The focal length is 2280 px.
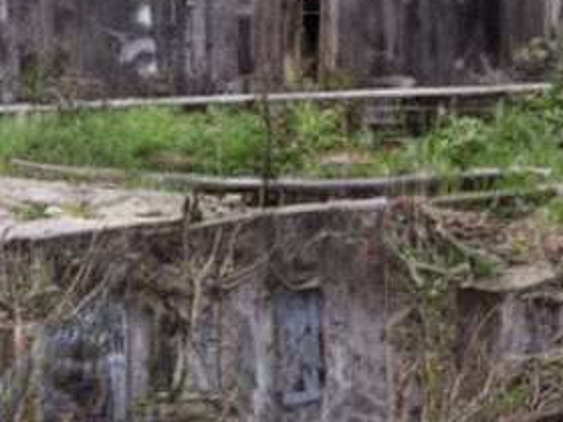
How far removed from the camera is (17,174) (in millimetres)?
17929

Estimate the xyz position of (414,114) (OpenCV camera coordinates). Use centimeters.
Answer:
(143, -105, 2498)

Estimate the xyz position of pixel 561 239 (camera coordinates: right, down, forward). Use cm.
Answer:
(196, 20, 1641)

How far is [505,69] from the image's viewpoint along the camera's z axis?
29745 mm

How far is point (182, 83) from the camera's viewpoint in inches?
1082

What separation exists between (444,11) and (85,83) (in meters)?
6.02

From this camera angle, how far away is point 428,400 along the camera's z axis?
8457mm

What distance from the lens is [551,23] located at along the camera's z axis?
3026 centimetres

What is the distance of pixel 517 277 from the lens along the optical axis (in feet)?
51.4

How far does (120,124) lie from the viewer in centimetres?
2116

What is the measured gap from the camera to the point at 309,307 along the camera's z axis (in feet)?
51.4

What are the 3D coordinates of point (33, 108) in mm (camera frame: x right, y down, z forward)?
(-2512, -1047, 23060)

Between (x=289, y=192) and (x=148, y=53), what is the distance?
420 inches

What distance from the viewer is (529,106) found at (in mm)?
22997

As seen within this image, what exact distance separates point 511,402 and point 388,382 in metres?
2.78

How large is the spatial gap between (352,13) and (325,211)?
13.1m

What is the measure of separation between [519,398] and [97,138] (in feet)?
29.3
